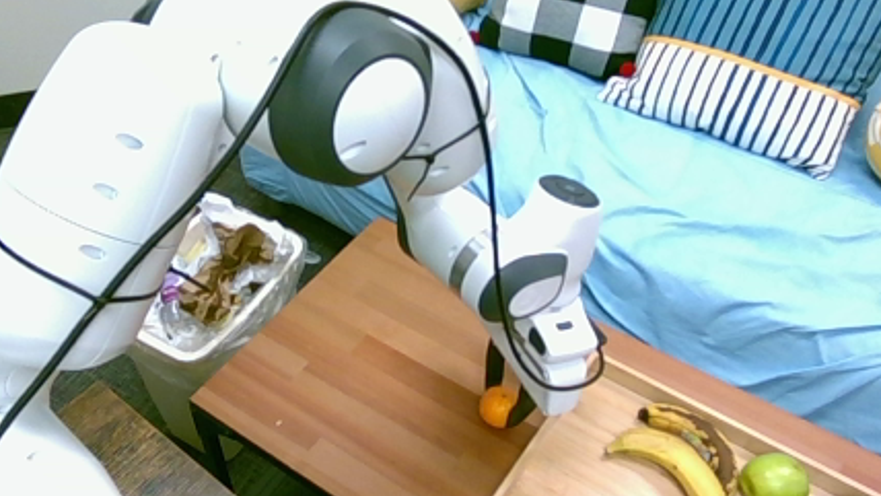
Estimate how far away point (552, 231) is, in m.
0.847
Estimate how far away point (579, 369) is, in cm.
93.5
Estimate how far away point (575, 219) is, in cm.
85.2
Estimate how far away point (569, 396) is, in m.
0.949
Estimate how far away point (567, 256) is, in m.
0.860
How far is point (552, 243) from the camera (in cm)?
84.8
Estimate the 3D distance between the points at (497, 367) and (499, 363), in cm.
0.7
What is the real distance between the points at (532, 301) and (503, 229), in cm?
8.0
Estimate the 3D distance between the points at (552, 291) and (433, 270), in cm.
12.7
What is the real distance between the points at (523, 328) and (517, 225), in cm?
14.7
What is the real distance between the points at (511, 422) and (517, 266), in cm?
31.3
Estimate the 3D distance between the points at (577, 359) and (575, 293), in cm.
7.4
